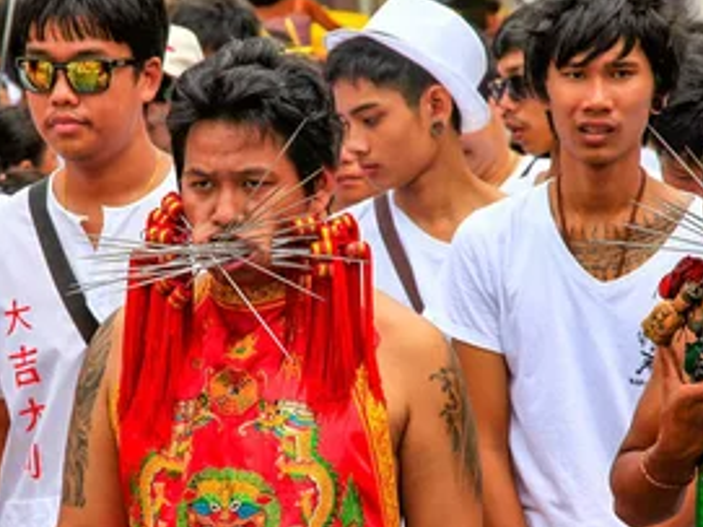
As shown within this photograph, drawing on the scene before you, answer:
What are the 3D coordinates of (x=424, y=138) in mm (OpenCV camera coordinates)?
(191, -328, 6737)

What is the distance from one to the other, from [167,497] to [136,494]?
8 cm

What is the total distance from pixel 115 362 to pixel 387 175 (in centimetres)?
230

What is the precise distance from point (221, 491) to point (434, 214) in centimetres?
251

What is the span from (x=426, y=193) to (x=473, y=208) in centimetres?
13

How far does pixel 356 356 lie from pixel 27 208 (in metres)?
1.68

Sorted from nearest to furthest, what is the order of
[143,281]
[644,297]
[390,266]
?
[143,281]
[644,297]
[390,266]

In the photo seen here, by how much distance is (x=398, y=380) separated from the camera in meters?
4.41

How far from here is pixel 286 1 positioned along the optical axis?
11027 millimetres

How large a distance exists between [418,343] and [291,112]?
46cm

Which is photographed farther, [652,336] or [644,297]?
[644,297]

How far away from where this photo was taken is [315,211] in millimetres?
4449

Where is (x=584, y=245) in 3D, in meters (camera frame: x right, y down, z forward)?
(0.52, -0.04, 5.66)

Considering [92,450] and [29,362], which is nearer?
[92,450]

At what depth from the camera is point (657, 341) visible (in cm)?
450

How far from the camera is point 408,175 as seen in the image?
22.1 ft

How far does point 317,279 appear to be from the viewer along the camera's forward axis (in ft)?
14.3

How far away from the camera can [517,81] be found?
26.3 feet

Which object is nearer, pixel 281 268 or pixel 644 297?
pixel 281 268

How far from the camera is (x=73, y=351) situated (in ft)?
18.5

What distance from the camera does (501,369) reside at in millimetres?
5714

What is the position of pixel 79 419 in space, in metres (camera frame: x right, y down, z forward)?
(-0.49, 0.28, 4.57)

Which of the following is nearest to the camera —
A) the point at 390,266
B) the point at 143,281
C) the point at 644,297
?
the point at 143,281
